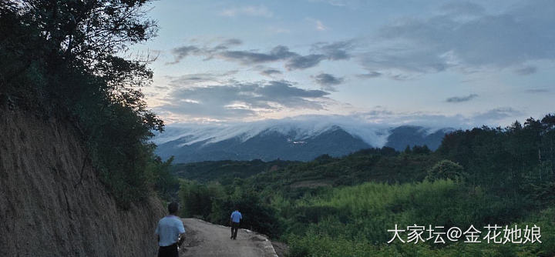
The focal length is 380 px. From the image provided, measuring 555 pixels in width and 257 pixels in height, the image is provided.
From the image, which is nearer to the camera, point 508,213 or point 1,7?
point 1,7

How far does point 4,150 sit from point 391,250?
13.6 meters

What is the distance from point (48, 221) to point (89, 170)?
10.5ft

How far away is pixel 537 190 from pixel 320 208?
19.6 metres

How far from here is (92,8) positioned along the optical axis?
34.9ft

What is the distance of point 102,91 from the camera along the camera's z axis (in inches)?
442

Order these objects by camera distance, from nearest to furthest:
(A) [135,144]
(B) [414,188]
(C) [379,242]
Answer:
(A) [135,144] < (C) [379,242] < (B) [414,188]

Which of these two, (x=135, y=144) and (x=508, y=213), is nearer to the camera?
(x=135, y=144)

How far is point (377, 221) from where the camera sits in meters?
30.5

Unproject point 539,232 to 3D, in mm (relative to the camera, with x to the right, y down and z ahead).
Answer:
(12254, 4876, 17656)

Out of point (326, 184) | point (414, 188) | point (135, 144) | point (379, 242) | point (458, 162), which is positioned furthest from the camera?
point (326, 184)

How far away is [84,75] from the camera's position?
34.8 feet

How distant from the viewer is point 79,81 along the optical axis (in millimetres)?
10391

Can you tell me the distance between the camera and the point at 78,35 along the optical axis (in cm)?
1011

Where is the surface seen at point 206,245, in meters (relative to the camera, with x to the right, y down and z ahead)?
(-3.31, 5.43, 17.58)

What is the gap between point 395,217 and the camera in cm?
3083

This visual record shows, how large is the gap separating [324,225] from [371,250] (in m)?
16.2

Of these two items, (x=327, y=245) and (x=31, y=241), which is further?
(x=327, y=245)

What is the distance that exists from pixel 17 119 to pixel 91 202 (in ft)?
10.3

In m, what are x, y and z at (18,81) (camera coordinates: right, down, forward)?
(-5.57, -1.00, 8.12)

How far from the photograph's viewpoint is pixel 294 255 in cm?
1672

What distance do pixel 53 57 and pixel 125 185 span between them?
4804mm

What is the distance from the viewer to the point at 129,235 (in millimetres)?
12555
